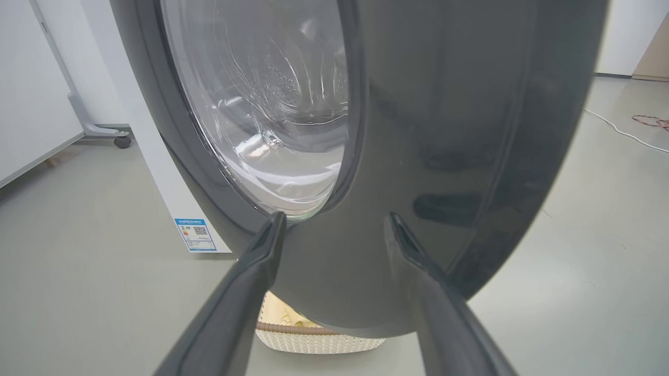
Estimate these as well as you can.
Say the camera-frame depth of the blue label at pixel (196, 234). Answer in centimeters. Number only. 56.7
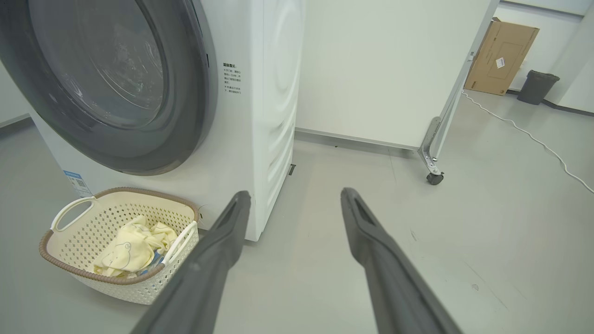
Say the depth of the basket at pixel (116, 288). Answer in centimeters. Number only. 41.3
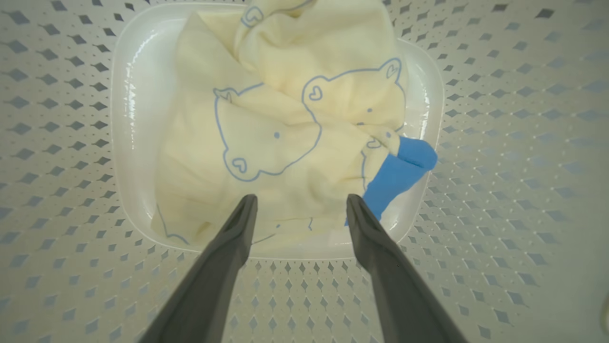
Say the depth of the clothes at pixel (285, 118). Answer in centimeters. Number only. 13.0
